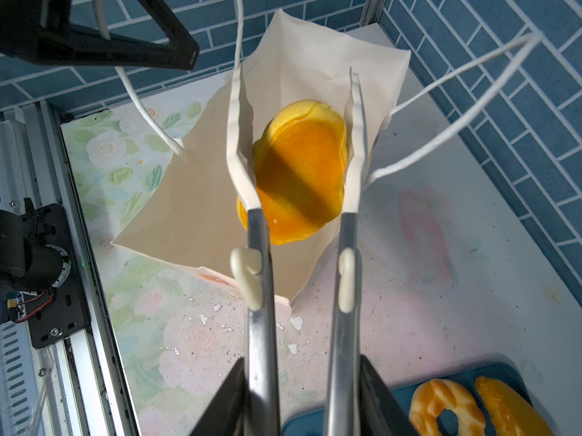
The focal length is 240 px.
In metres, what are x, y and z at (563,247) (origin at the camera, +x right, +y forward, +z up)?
(0.486, 0.422, -0.049)

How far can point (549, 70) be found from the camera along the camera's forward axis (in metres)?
0.37

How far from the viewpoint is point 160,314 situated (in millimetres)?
375

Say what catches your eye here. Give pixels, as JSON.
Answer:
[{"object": "bun", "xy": [302, 177]}]

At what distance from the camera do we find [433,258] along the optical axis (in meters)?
0.42

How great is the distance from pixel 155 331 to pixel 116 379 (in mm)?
78

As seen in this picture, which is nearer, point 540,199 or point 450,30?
point 540,199

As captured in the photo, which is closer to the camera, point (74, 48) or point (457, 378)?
point (74, 48)

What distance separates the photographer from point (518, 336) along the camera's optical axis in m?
0.39

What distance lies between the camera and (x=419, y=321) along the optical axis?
38.8cm

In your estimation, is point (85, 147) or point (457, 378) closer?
point (457, 378)

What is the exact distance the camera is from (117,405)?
33.5cm

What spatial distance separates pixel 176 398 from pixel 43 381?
18.3 centimetres

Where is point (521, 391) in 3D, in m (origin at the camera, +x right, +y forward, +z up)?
(0.351, 0.352, -0.247)

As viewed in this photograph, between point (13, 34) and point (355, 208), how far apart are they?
5.75 inches

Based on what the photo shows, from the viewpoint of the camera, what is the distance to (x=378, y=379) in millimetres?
77

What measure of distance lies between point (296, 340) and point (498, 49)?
1.839ft

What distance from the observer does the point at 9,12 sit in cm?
9.8
